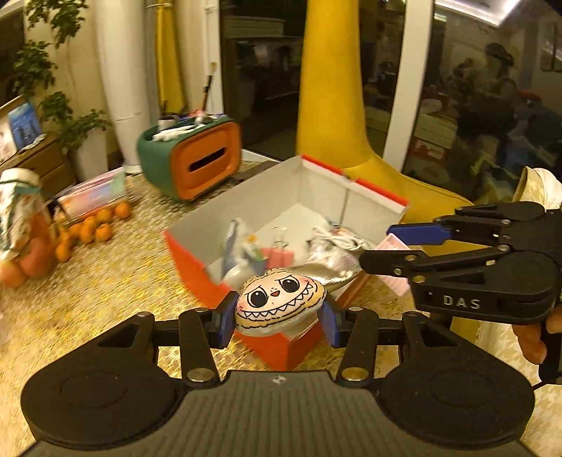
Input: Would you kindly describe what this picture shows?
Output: A black gripper holds a small item with a cartoon face in front of an open red and white box on a gold-patterned table, with another robot arm at the right and fruit and a plant at the left.
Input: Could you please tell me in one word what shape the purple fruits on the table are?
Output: Orange-coloured
Input: At what distance from the camera does the red box at pixel column 196, row 262 appear? (in millimetres) A rough figure will do. Digits only.
Output: 271
Input: What depth would a depth sensor at the camera report for the small cartoon-face pouch at pixel column 279, row 299? (in millimetres) A rough figure will do. Digits only.
Output: 127
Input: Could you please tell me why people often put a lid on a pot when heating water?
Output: A lid keeps the heat in, so the water boils sooner.
Input: Measure the straight-line distance from the small cartoon-face pouch at pixel column 279, row 299 to the red box at pixel column 196, row 262. (in millimetres) A rough figure will do. Digits only.
Output: 169
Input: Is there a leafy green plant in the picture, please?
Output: Yes, there is.
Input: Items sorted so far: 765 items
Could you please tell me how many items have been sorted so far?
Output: 765 items
Input: How far does the gold-patterned table at pixel column 87, row 291 sit from the spot at pixel column 237, row 42? (in millimetres) A rough figure will do. Digits only.
Output: 1729
